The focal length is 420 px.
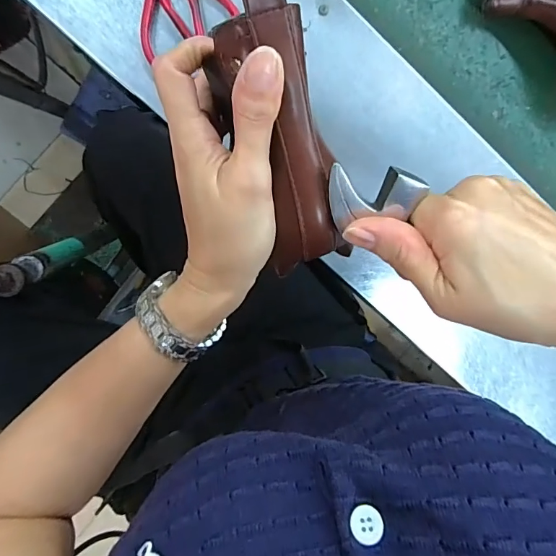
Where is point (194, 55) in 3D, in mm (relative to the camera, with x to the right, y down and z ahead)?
(-42, -112, 194)

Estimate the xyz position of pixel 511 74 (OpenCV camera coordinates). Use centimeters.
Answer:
(28.8, -25.3, 47.9)

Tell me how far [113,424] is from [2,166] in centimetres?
113.9

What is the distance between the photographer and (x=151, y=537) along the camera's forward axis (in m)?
0.19

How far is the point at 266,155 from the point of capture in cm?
19.4

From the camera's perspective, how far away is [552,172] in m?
0.52

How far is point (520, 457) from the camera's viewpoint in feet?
0.62

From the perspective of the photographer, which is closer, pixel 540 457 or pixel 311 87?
pixel 540 457

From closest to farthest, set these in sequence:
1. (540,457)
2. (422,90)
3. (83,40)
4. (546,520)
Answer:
1. (546,520)
2. (540,457)
3. (83,40)
4. (422,90)

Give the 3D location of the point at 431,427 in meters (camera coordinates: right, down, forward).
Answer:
(0.069, 0.064, 0.202)

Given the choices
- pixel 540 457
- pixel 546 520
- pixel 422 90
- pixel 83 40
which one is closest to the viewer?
pixel 546 520

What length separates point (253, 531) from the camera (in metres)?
0.19

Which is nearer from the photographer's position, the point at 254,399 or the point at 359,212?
the point at 359,212

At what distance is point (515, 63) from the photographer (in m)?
0.48

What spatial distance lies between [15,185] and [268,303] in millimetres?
1000

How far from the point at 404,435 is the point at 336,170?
0.12 meters

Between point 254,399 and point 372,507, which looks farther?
point 254,399

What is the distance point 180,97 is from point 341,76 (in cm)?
29.8

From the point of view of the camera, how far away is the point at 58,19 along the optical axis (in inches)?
15.20

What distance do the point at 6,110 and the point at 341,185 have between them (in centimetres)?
118.7

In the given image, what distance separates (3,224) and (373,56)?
103.6 centimetres

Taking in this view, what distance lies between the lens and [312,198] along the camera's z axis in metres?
0.21

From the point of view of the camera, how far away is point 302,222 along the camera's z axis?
0.690ft
